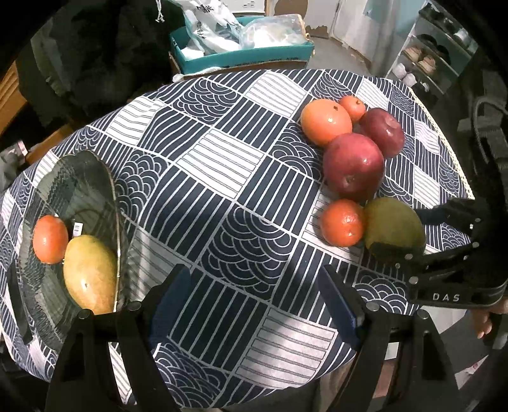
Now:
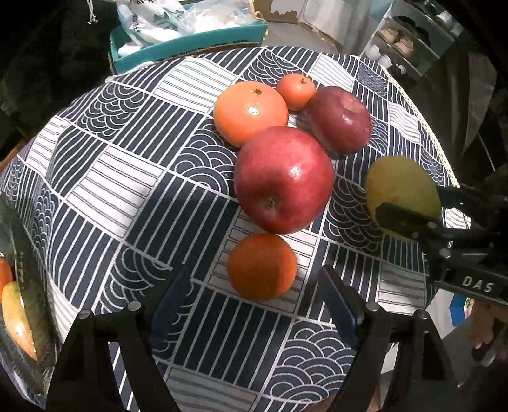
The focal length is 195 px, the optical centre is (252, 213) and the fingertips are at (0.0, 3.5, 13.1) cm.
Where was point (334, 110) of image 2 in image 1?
[381, 125]
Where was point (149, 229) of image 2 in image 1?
[256, 195]
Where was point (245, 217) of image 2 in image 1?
[325, 193]
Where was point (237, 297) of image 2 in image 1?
[321, 249]
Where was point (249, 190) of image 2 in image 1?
[339, 171]
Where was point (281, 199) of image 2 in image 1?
[359, 177]
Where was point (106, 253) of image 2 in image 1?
[218, 209]
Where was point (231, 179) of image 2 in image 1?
[313, 166]
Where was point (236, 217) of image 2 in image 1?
[319, 193]
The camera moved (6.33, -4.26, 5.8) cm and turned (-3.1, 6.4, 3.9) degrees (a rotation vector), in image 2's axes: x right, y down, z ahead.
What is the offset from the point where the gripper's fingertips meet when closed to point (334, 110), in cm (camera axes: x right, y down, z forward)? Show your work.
Match in image 1: (381, 125)
Lens distortion: too large to triangulate
Depth ≈ 15.0 cm
Right of the camera ≈ 7.5 cm
Down from the camera ≈ -9.5 cm
Offset = (right, down, depth) - fingertips = (7.5, -9.5, 15.0) - (0.0, 3.5, 13.1) = (7.5, -13.0, 1.9) cm
Between the fingers? no
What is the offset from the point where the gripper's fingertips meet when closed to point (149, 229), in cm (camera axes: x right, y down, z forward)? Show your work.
Match in image 1: (256, 195)
Lens distortion: too large to triangulate
Depth ≈ 14.1 cm
Right of the camera ≈ -8.3 cm
Down from the camera ≈ 1.3 cm
Offset = (right, down, depth) - fingertips = (-8.3, 1.3, 14.1) - (0.0, 3.5, 13.1) = (-8.3, -2.2, 1.0) cm
Between the fingers? no
